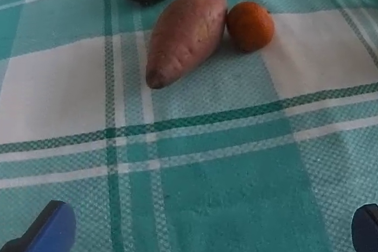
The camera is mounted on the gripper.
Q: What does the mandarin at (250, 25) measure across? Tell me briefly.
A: 2.9 centimetres, roughly.
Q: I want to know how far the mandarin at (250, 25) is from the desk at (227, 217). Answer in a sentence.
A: That's roughly 11.4 centimetres.
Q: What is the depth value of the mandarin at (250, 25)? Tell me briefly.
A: About 20.0 centimetres from the camera.
